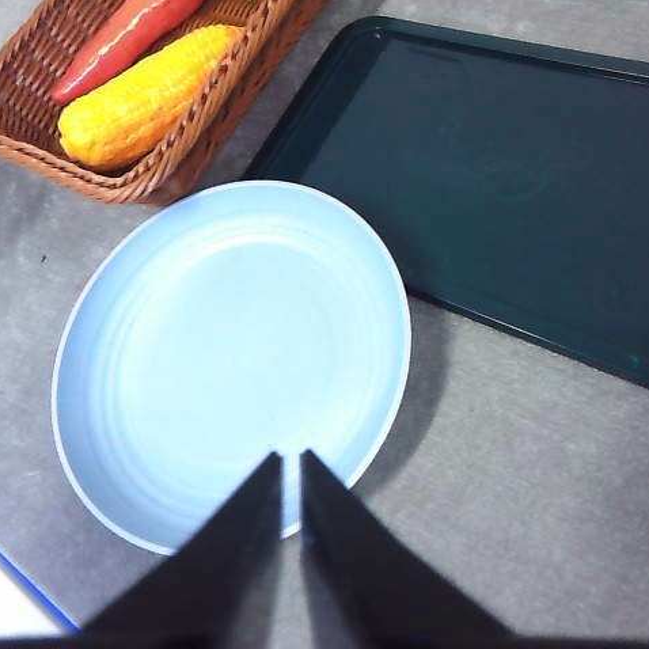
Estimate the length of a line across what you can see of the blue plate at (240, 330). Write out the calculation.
Physical size ≈ 19.1 cm
Edge pixels: (53, 421), (403, 290)
Size in pixels = √((403 − 53)² + (421 − 290)²) = 374 px
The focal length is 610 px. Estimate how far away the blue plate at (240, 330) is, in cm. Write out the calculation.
Depth = focal length × physical size / size in pixels = 610 × 19.1 / 374 = 31.2 cm
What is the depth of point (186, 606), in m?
0.070
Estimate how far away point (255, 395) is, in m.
0.318
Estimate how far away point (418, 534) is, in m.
0.265
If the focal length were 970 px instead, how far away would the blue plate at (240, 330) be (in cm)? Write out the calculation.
Depth = focal length × physical size / size in pixels = 970 × 19.1 / 374 = 49.5 cm
